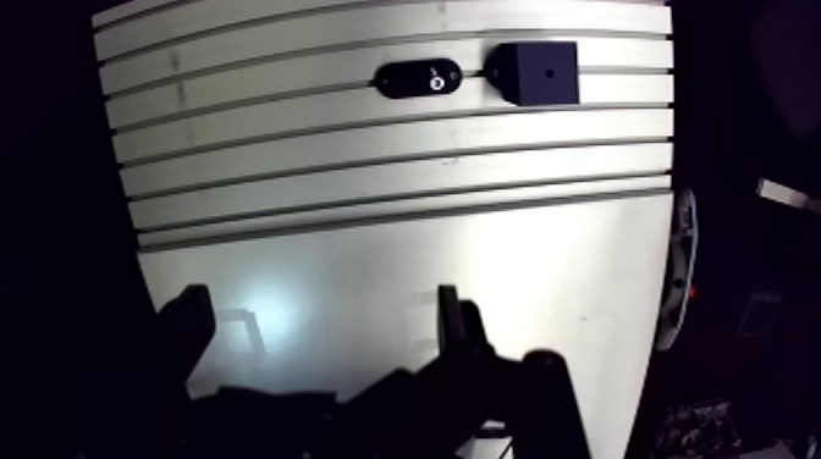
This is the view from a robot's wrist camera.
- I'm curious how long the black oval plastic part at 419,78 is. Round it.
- Approximately 11 cm.
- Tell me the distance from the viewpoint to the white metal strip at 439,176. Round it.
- Approximately 60 cm.
